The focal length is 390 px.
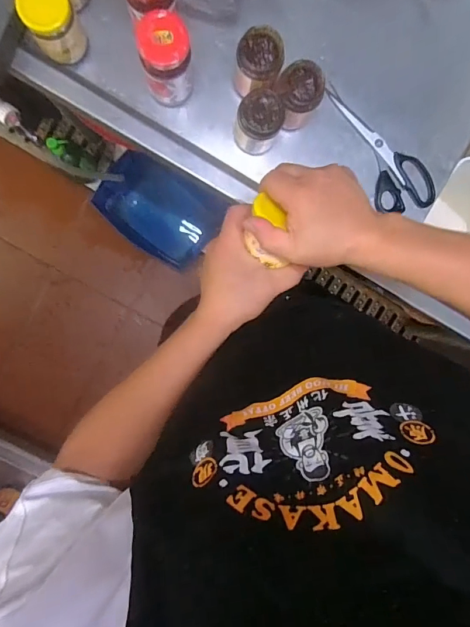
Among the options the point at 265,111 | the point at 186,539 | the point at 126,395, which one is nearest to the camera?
the point at 186,539

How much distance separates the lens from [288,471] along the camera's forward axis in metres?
0.266

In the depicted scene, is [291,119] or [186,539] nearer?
[186,539]

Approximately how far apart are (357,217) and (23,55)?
0.551 metres

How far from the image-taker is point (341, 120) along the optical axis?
637 millimetres

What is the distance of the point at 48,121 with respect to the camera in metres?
1.313

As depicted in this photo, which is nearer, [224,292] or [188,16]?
[224,292]

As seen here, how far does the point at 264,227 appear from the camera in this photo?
0.366 m

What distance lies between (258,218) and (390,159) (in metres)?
0.390

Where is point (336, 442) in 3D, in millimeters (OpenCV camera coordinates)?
(67, 85, 260)

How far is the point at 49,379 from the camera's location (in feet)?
4.613

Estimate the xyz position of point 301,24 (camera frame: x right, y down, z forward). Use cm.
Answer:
(10.3, -44.9, 61.2)

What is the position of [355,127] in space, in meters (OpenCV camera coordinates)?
(0.194, -0.300, 0.636)

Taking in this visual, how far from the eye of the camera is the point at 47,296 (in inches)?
55.57

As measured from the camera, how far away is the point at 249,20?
1.980 ft

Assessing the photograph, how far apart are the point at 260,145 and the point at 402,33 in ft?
0.917

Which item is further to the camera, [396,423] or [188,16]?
[188,16]

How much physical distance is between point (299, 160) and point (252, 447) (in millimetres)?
516

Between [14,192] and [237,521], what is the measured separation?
165.8cm

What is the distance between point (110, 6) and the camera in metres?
0.594

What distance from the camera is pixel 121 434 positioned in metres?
0.384

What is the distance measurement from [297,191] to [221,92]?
36.7cm

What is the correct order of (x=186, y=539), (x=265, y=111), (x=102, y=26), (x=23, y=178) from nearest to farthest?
1. (x=186, y=539)
2. (x=265, y=111)
3. (x=102, y=26)
4. (x=23, y=178)
